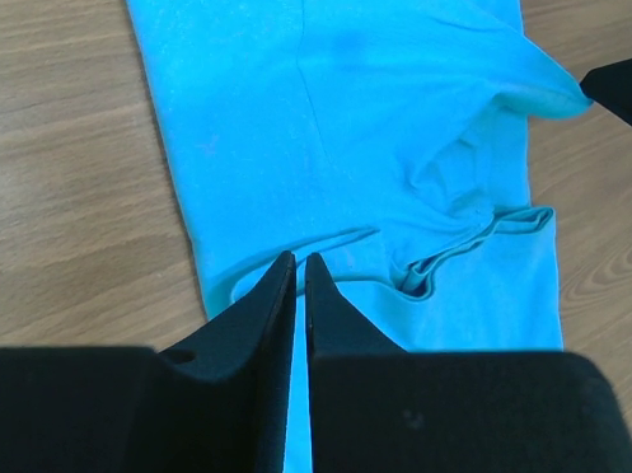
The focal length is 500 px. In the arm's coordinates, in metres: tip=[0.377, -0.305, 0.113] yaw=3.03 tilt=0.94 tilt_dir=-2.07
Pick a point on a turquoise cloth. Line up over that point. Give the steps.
Turquoise cloth: at (346, 76)
Spot straight below the gripper: (218, 236)
Error right in the picture ≈ 0.064 m
Error up in the picture ≈ 0.077 m
Picture right, in the arm's axes = (cos(yaw), sin(yaw)) = (cos(3.03), sin(3.03)) = (-0.994, 0.111)
Picture up, in the arm's axes = (-sin(yaw), cos(yaw)) = (-0.111, -0.994)
Move = error right * picture right + error up * picture up = 0.064 * (-0.994, 0.111) + 0.077 * (-0.111, -0.994) = (-0.072, -0.069) m
Goal = tip + move = (0.377, -0.305) + (-0.072, -0.069) = (0.305, -0.374) m
Length of the move = sqrt((-0.072)^2 + (-0.069)^2) = 0.100 m
Lined up before the move (within 0.02 m)? 0.100 >= 0.02, so no
